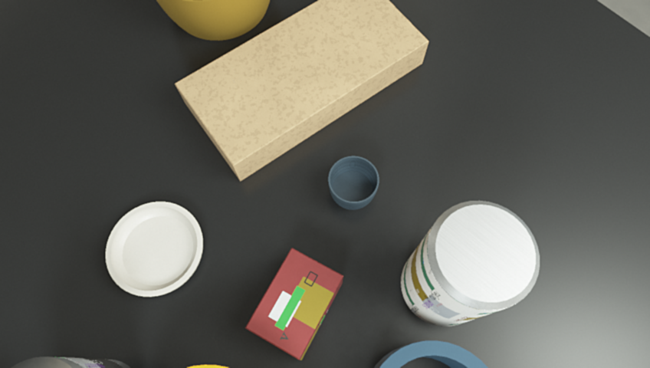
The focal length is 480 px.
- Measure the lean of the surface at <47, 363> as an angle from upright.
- 35 degrees
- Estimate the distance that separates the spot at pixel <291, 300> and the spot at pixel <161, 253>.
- 4.9 inches
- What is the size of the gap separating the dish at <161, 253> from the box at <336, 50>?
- 2.0 inches
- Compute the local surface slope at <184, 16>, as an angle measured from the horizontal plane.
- 84 degrees
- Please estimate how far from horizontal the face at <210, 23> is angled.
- 82 degrees
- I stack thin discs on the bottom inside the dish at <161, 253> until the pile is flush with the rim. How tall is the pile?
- 0.4 inches
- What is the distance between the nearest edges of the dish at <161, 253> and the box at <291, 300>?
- 2.5 inches
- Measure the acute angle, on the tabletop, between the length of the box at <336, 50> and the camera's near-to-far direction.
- 56 degrees
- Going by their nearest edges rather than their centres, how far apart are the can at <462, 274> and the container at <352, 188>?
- 2.2 inches
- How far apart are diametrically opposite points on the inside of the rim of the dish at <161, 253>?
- 2.8 inches
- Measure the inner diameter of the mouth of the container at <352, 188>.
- 1.6 inches
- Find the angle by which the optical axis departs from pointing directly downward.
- 21 degrees
